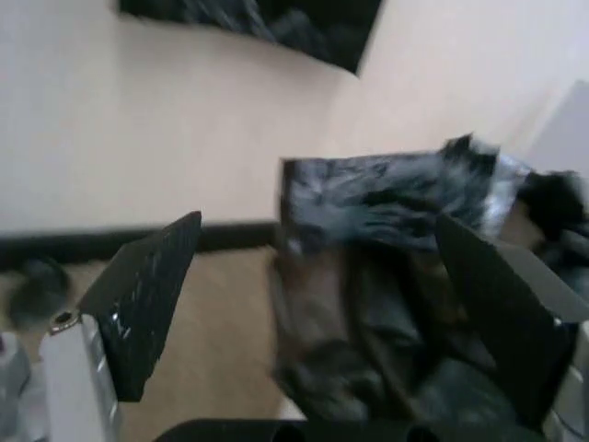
<question>Please identify which of the spot at (342, 149) and the spot at (580, 198) is nearest the camera.</question>
<answer>The spot at (580, 198).</answer>
<question>What depth does the camera see the spot at (264, 231) at?</question>
<answer>816 millimetres.</answer>
<question>How far apart are the spot at (264, 231) and the spot at (342, 149) in real space, point to point?</question>
<answer>264 millimetres.</answer>
